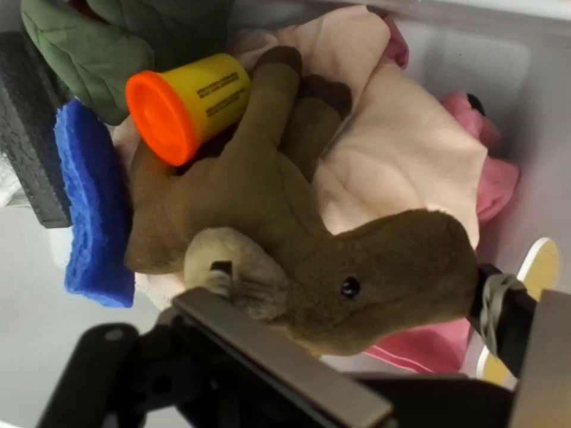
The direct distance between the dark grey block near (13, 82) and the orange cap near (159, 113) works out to 124 mm.
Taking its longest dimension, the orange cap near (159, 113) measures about 46 mm.
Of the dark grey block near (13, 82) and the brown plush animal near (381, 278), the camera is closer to the brown plush animal.
